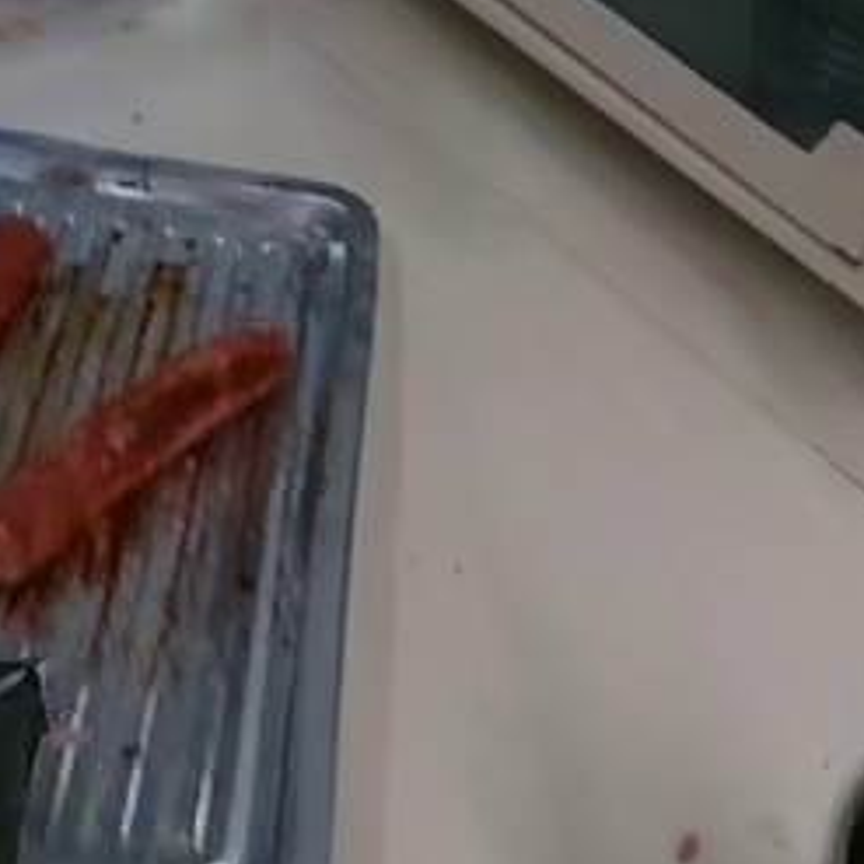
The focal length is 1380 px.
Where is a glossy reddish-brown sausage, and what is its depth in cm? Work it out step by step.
Location: (15, 529)
Opposite edges: (95, 409), (149, 482)
Size in the image = √((149 − 95)² + (482 − 409)²) = 91 px
Actual size ≈ 1.9 cm
Depth = focal length × actual size ÷ size in the image = 1380 × 1.9 ÷ 91 = 28.8 cm
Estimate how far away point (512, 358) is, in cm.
37.3
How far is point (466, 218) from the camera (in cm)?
41.7
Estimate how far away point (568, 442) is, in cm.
35.2
